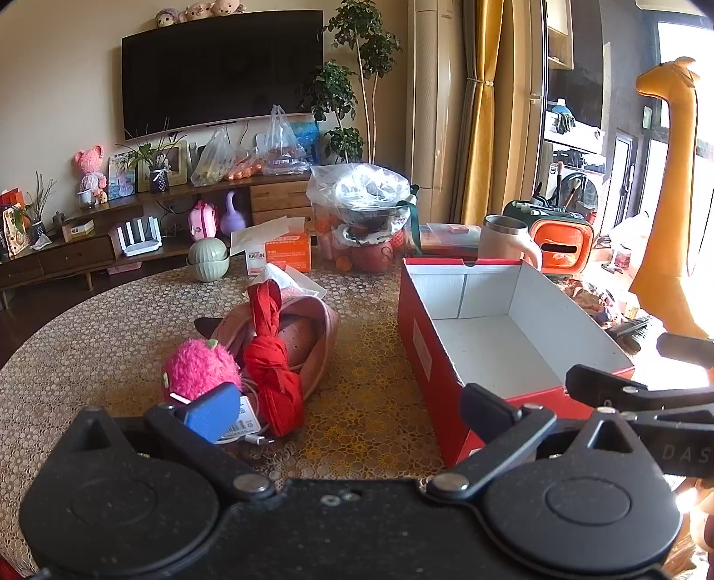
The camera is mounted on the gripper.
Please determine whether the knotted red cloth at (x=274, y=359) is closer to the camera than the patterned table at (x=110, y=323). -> Yes
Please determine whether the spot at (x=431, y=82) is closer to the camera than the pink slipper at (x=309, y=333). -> No
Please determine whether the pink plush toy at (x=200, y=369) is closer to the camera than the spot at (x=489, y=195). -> Yes
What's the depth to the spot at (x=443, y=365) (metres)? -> Roughly 0.295 m.
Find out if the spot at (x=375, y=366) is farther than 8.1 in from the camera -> Yes
